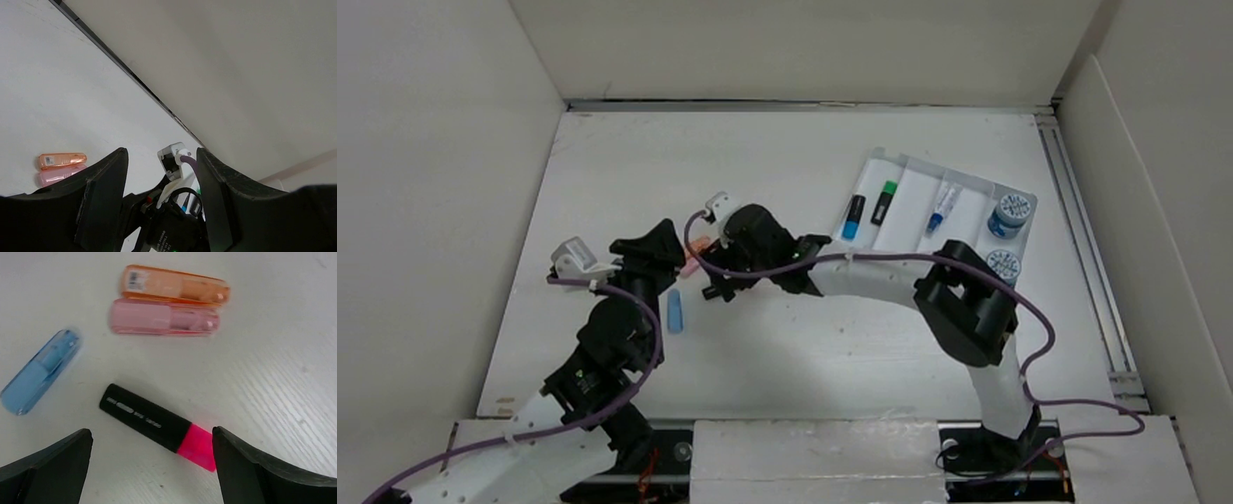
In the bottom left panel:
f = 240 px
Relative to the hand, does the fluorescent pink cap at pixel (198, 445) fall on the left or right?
right
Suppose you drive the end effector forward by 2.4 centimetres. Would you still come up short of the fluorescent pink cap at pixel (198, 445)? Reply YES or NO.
NO
